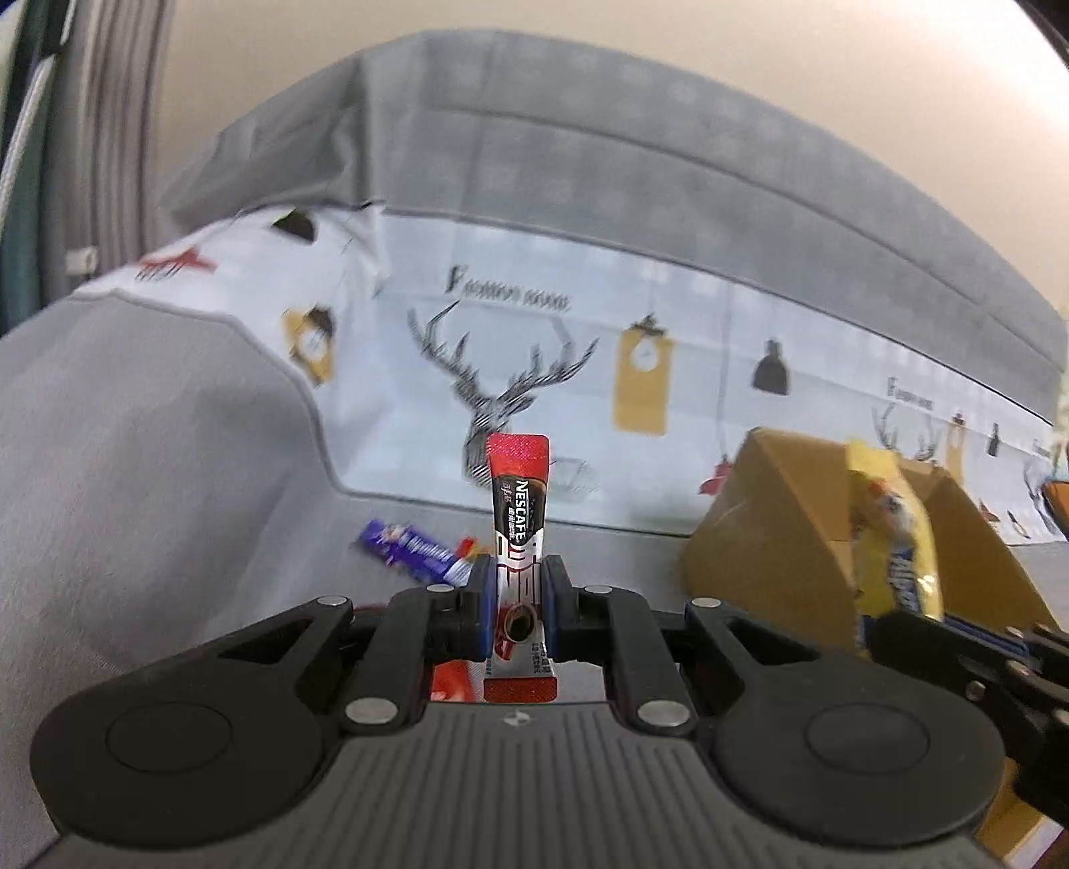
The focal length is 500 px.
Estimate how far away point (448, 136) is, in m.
0.46
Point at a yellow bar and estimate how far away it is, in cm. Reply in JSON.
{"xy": [896, 535], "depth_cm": 11.4}
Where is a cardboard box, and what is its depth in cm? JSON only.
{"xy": [755, 535], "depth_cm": 30.2}
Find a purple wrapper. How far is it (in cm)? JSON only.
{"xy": [408, 555], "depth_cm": 32.1}
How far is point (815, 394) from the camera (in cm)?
55.2
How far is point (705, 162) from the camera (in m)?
0.48
